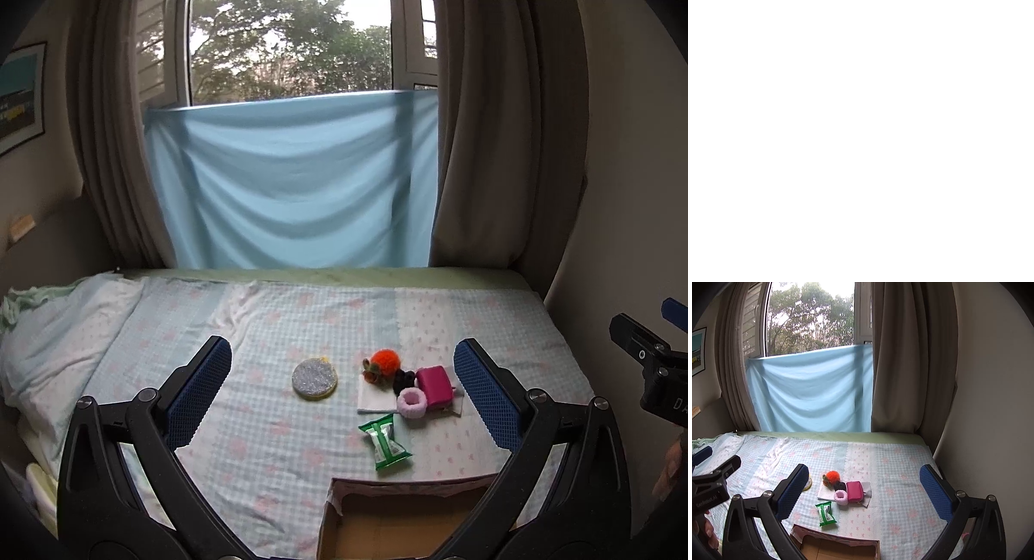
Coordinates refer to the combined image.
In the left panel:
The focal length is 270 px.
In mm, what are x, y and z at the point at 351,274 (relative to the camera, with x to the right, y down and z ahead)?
(24, 31, 902)

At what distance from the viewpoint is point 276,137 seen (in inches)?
34.78

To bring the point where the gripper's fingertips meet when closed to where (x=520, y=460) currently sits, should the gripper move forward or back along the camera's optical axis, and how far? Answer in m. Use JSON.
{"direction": "back", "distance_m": 0.087}

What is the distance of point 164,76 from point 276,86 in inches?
21.19

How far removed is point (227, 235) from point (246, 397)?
790 mm

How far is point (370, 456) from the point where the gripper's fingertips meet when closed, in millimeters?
456

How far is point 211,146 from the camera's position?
89.6cm

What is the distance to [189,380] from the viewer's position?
0.080 m

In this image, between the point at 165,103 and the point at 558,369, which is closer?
the point at 558,369

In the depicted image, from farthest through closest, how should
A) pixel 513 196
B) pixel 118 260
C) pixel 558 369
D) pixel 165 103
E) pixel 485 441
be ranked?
pixel 118 260, pixel 165 103, pixel 513 196, pixel 558 369, pixel 485 441

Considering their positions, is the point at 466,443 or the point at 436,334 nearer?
the point at 466,443

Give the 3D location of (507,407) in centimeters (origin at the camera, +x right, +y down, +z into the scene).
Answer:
(5.6, 4.8, 6.8)

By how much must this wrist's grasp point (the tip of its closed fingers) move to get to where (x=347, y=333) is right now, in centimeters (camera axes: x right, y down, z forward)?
(0.9, 14.7, 56.6)

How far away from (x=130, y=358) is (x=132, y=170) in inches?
27.22

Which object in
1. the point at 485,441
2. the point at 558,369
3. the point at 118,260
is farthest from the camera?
the point at 118,260

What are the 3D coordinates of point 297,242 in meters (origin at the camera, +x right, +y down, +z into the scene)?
(-0.197, -0.099, 1.123)

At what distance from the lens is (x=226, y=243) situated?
1.140 meters

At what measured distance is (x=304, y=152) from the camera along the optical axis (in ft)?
3.010

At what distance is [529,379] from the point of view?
1.675ft

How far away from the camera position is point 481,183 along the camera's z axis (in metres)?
0.742

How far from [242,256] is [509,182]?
44.33 inches

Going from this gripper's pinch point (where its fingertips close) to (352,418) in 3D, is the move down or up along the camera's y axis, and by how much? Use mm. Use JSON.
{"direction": "down", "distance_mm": 291}

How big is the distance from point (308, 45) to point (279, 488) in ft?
4.175

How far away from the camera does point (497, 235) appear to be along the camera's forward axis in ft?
2.676

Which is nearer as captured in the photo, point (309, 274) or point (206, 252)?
point (309, 274)

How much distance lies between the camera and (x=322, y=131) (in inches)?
34.31

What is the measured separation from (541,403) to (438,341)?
640 mm
